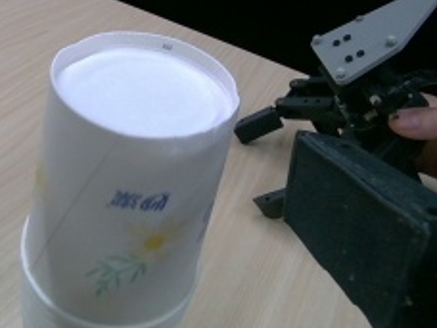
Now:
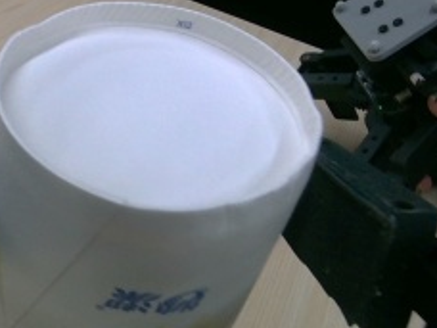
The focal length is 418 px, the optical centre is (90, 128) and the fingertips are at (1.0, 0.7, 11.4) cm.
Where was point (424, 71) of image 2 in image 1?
[382, 94]
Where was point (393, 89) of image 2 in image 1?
[362, 109]
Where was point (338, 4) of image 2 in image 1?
[315, 38]
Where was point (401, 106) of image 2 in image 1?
[369, 124]
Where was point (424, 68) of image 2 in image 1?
[382, 91]
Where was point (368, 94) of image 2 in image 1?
[344, 115]
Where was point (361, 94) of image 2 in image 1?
[338, 115]
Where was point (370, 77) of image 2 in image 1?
[342, 99]
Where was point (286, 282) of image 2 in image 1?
[269, 274]
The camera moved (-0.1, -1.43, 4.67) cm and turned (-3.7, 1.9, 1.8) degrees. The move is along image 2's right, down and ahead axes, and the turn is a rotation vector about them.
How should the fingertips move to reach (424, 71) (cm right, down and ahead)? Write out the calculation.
In image 1: (382, 94)
Lens distortion: small
With the camera's turn undone = (382, 94) rotated by (3.7, -1.9, -1.8) degrees = (362, 59)
Disparity in x = 362 - 424 = -62 px
Pixels from centre = 362 - 90 = 272 px
Depth = (focal length * move right - pixels from centre * move ahead) / disparity = (418 * (-0.1) - 272 * 4.67) / (-62) = (-41.8 - 1270.24) / (-62) = -1312.04 / (-62) = 21.2 cm
Right of the camera: about 17.2 cm
Down from the camera: about -2.9 cm
Offset = (right, down, depth) - fingertips = (17.2, -2.9, 21.2) - (1.0, 0.7, 11.4) = (16.2, -3.6, 9.8) cm
If I closed now, would that point be between the fingertips? no
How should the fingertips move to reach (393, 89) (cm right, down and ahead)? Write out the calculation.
In image 1: (362, 109)
Lens distortion: small
With the camera's turn undone = (362, 109) rotated by (3.7, -1.9, -1.8) degrees = (343, 74)
Disparity in x = 343 - 393 = -50 px
Pixels from centre = 343 - 90 = 253 px
Depth = (focal length * move right - pixels from centre * move ahead) / disparity = (418 * (-0.1) - 253 * 4.67) / (-50) = (-41.8 - 1181.51) / (-50) = -1223.31 / (-50) = 24.5 cm
Right of the camera: about 18.0 cm
Down from the camera: about -2.3 cm
Offset = (right, down, depth) - fingertips = (18.0, -2.3, 24.5) - (1.0, 0.7, 11.4) = (17.0, -3.0, 13.1) cm
If I closed now, would that point be between the fingertips? no
